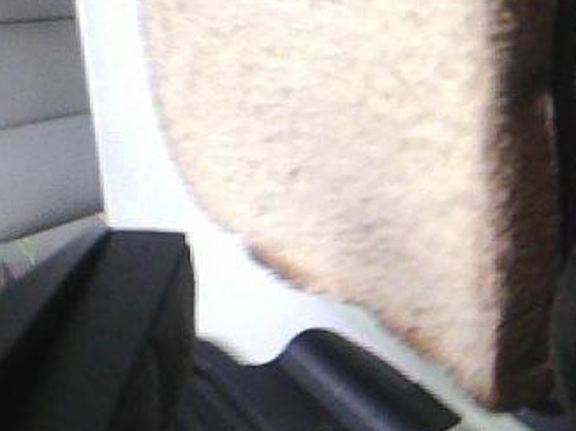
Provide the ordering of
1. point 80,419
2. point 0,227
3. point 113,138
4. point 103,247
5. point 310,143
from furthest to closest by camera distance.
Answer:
point 0,227
point 113,138
point 310,143
point 103,247
point 80,419

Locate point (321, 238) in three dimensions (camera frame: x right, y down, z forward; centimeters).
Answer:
(0.7, 0.5, 19.5)

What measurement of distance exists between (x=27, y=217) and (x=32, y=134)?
0.11 meters

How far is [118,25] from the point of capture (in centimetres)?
49.1

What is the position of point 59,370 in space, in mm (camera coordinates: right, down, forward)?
(-23, 16, 96)

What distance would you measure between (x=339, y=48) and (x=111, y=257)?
0.246 ft

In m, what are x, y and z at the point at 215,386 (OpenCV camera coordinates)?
(-0.017, 0.040, 0.217)

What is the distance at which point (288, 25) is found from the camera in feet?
0.61

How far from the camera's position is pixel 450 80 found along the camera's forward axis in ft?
0.47

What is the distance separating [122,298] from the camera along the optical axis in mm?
107

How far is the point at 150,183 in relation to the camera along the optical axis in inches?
19.89

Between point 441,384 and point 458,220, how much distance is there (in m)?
0.05

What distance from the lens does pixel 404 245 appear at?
0.549ft

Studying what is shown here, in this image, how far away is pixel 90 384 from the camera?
9.3cm

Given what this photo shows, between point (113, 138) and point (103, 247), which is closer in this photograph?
point (103, 247)

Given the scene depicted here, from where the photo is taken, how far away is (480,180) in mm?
144

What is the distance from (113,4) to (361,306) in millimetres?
349

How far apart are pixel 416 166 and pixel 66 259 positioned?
7.1 cm

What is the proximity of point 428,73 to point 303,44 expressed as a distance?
0.136ft

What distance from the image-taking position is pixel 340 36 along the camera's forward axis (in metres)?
0.17

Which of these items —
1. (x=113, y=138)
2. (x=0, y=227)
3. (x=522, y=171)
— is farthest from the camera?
(x=0, y=227)

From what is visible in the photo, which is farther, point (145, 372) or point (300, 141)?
point (300, 141)
